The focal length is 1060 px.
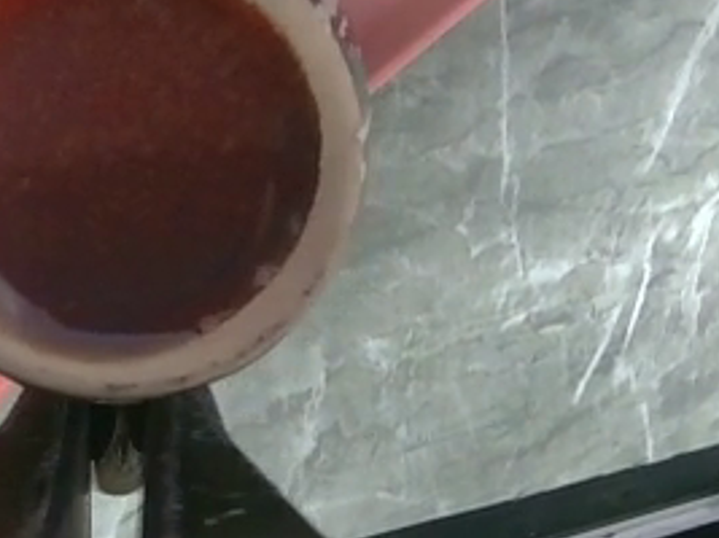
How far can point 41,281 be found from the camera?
0.09m

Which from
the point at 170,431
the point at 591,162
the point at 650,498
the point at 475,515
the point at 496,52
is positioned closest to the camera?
the point at 170,431

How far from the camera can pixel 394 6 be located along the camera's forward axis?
0.19m

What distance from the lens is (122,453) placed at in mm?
100

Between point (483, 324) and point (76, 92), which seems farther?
point (483, 324)

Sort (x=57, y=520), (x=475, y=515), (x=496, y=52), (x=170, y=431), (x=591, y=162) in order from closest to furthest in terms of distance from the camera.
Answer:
1. (x=57, y=520)
2. (x=170, y=431)
3. (x=496, y=52)
4. (x=591, y=162)
5. (x=475, y=515)

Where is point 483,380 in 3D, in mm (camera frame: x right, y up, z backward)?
(26, -24, -240)

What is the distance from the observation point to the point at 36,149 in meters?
0.08

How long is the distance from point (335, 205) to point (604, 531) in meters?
0.21

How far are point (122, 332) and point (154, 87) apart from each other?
2.2cm

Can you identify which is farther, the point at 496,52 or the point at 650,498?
the point at 650,498

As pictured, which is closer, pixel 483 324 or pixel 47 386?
pixel 47 386

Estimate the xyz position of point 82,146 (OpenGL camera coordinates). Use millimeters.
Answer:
(-23, 10, -85)

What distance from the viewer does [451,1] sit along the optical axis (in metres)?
0.19

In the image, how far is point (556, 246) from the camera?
23.3 centimetres

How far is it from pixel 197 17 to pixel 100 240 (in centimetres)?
2.0

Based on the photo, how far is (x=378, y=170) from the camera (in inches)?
8.16

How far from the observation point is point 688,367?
0.27 m

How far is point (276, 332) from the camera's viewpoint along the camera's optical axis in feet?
0.31

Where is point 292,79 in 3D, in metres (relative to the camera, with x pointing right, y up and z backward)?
(-0.006, 0.016, -0.088)

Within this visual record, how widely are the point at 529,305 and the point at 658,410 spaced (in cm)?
5.2
